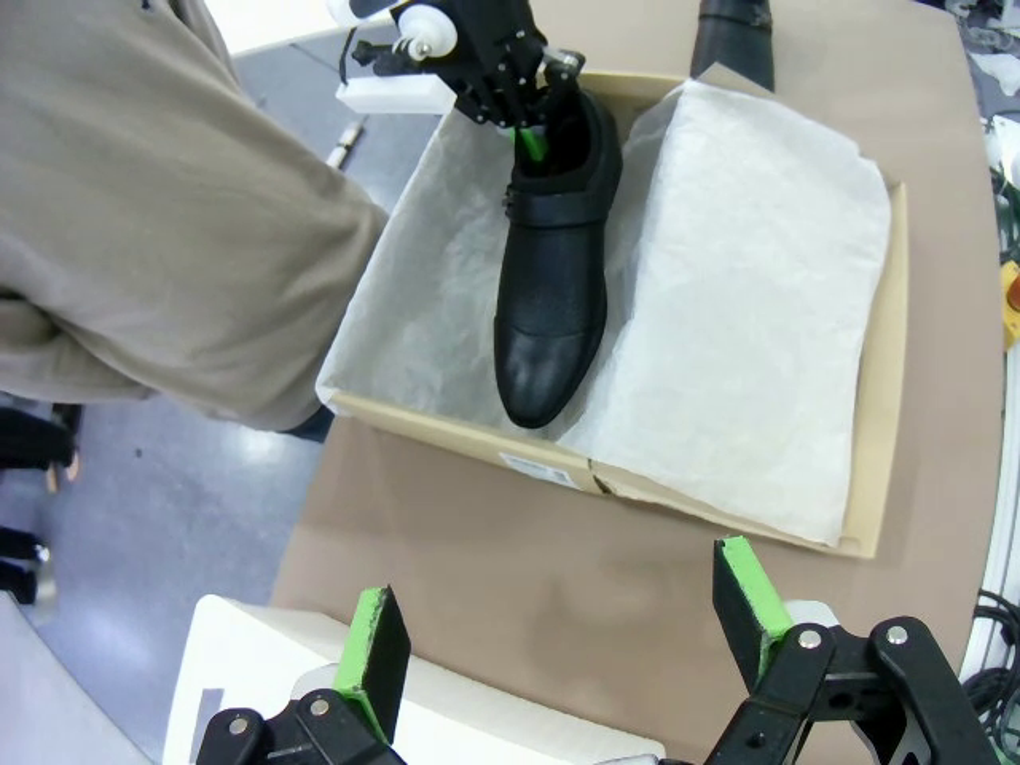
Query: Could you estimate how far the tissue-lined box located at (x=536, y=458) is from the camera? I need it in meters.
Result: About 0.355m.
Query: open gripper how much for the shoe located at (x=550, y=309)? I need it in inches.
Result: About 2.8in.
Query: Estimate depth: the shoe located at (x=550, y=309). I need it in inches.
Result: About 15.9in.
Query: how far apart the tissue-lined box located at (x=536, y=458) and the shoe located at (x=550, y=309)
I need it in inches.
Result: About 4.4in.
